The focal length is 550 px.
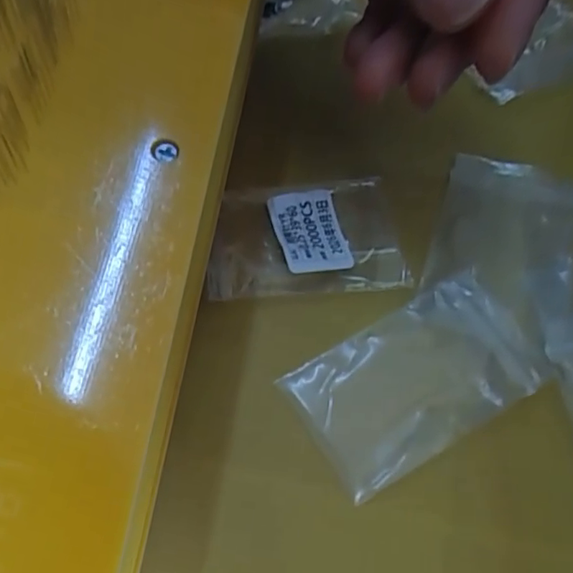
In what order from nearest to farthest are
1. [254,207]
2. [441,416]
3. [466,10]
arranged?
[466,10]
[441,416]
[254,207]

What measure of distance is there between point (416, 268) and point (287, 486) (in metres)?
0.08

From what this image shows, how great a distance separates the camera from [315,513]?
0.434 ft

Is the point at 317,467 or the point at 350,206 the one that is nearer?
the point at 317,467

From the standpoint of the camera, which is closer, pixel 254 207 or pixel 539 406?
pixel 539 406

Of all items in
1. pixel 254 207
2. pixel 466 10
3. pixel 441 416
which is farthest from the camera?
pixel 254 207

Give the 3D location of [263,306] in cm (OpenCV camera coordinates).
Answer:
(-0.7, 0.7, 15.8)

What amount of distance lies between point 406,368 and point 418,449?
2.2 centimetres

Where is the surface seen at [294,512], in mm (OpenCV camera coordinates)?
(2, 57, 131)

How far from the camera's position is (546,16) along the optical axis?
0.22 metres

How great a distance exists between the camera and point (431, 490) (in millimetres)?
138

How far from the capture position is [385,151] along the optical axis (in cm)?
19.0

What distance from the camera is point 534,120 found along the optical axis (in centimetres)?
21.5

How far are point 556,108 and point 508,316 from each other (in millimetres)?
94

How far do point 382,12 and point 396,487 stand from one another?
0.12 metres

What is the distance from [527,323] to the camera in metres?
0.16

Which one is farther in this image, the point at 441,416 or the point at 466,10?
the point at 441,416

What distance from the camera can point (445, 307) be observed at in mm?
162

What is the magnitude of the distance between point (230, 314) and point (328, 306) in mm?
28

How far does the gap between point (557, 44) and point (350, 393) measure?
16.1 centimetres

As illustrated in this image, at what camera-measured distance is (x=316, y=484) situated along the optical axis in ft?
0.45

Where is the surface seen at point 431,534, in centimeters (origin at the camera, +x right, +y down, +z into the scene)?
(3.5, 6.2, 13.3)

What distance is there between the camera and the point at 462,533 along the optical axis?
134 mm
